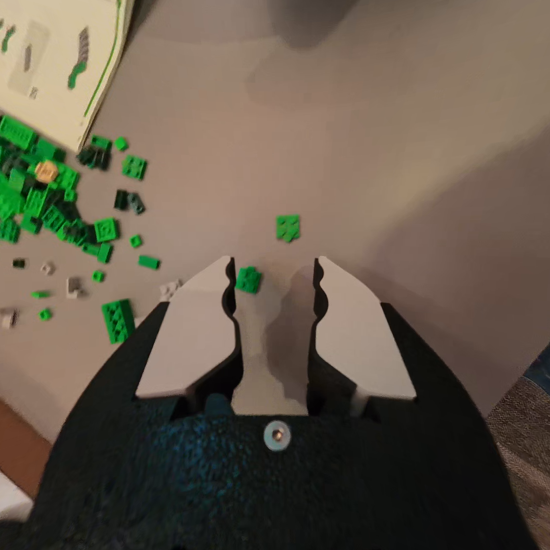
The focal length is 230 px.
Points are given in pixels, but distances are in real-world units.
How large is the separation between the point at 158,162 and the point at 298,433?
0.651 feet

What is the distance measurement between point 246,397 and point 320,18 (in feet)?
0.881

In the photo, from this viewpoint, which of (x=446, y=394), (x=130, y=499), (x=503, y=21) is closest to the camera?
(x=130, y=499)

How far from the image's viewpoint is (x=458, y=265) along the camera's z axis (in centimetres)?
14.7

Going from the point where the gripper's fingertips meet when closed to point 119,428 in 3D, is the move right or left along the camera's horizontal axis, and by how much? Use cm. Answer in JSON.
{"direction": "left", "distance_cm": 3.7}

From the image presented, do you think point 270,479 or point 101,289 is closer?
point 270,479

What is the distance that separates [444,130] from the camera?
0.478 feet

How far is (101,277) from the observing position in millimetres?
185

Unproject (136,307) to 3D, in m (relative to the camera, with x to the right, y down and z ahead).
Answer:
(-0.110, 0.026, 0.184)

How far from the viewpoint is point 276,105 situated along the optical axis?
0.161 m

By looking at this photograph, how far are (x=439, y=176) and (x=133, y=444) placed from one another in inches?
7.67

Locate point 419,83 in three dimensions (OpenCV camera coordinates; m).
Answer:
(0.092, -0.122, 0.147)

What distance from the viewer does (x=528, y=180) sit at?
0.140 meters

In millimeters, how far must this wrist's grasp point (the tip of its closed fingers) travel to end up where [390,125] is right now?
116

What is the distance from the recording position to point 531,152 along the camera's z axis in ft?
0.455

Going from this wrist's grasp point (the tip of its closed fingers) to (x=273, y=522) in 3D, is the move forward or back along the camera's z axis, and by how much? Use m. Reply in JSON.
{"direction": "back", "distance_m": 0.105}

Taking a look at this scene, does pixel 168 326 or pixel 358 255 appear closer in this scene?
pixel 168 326

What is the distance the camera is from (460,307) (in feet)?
0.486

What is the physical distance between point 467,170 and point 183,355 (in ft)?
0.620

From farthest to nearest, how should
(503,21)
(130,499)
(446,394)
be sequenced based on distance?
1. (503,21)
2. (446,394)
3. (130,499)

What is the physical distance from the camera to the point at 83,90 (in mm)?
181

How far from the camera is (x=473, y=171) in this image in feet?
0.473

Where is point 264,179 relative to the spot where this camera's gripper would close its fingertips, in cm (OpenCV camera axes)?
(-0.8, -5.9, 2.1)

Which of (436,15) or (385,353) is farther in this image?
(436,15)

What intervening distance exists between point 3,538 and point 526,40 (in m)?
0.469

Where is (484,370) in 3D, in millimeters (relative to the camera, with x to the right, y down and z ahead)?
(134, 61, 147)

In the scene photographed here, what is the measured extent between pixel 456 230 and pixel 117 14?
0.281 m
